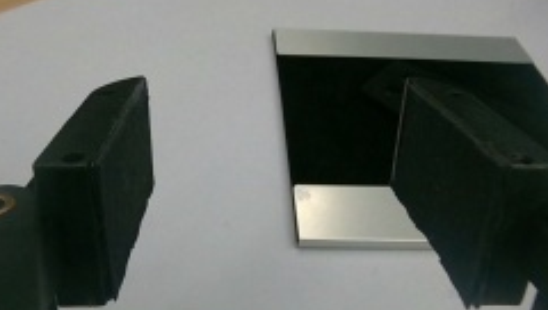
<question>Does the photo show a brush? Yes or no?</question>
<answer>no</answer>
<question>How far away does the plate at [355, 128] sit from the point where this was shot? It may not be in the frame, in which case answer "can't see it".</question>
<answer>roughly 26.4 cm</answer>
